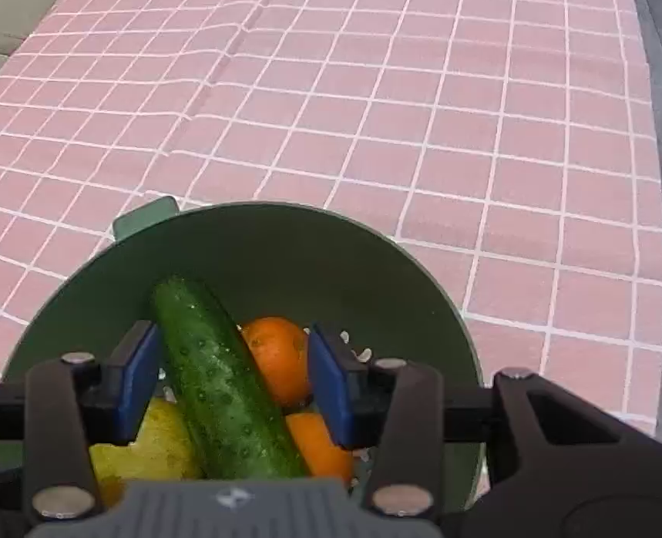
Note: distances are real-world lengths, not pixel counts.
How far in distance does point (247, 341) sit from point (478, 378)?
0.118 metres

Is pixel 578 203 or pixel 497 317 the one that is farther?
pixel 578 203

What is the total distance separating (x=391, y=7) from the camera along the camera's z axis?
45.9cm

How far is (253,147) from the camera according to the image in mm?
387

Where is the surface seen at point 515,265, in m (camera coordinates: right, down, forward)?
(0.102, 0.000, 0.307)

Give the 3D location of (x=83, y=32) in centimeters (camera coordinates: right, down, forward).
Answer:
(-25.6, -24.7, 52.8)

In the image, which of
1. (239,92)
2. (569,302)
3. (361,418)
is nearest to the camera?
(361,418)

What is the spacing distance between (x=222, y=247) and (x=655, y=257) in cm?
24.0

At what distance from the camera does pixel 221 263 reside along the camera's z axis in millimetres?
266

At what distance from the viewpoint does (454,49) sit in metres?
0.416

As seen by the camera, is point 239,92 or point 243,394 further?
point 239,92

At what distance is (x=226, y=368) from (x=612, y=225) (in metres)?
0.232

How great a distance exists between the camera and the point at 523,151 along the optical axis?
0.350 metres

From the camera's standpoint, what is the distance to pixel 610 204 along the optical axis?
31.8 centimetres

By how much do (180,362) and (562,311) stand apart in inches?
7.61

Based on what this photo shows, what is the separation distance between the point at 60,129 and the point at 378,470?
0.459 meters

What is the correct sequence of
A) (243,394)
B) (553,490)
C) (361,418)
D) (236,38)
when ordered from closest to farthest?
(553,490) → (361,418) → (243,394) → (236,38)

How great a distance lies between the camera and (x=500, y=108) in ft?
1.226

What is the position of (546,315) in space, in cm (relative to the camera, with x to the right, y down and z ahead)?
(11.3, 2.6, 28.8)

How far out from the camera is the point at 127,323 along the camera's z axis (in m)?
0.266

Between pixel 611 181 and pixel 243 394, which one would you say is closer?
pixel 243 394

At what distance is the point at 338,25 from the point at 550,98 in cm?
19.1

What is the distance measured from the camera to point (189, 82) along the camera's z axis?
0.437 m
